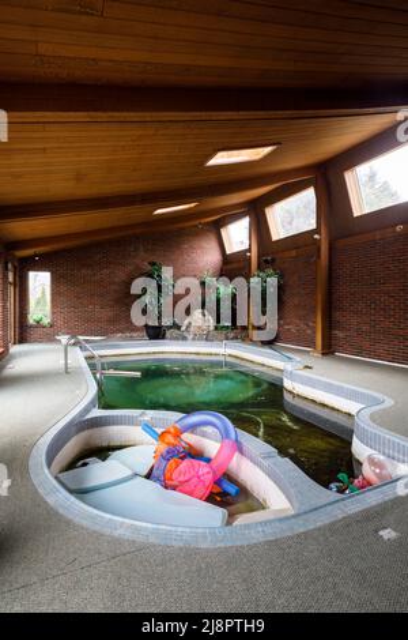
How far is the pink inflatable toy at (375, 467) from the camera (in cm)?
321.3
